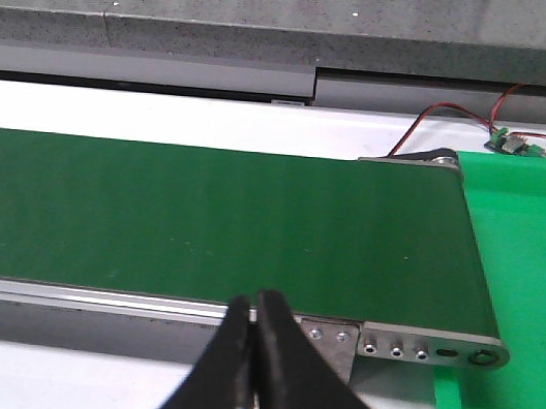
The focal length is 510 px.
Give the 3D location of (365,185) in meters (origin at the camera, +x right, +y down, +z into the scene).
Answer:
(0.068, -0.014, 0.377)

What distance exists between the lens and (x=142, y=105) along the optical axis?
56.5cm

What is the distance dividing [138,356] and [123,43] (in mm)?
340

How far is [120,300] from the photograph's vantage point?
30.0 centimetres

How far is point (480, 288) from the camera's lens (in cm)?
31.3

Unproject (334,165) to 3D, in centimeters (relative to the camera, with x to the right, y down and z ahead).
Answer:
(4.7, -3.0, 39.2)

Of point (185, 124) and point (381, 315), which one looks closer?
point (381, 315)

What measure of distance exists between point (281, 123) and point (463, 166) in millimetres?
189

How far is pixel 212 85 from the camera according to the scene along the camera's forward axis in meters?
0.577

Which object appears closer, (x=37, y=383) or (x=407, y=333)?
(x=407, y=333)

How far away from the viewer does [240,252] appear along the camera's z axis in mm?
325

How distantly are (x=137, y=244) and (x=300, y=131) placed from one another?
0.263 metres

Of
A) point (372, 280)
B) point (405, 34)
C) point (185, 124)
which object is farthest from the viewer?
point (185, 124)

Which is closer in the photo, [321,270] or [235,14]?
[321,270]

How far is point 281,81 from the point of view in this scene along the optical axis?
564 mm

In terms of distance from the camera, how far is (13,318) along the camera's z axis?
0.343m

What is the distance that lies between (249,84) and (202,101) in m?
0.057

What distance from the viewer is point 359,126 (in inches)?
21.59

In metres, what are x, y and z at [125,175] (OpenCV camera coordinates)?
(-0.110, -0.022, 0.374)

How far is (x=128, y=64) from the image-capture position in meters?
0.566

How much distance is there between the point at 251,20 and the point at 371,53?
12.6 centimetres

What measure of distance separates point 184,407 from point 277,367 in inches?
0.69

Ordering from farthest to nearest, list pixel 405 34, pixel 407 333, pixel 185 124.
1. pixel 185 124
2. pixel 405 34
3. pixel 407 333
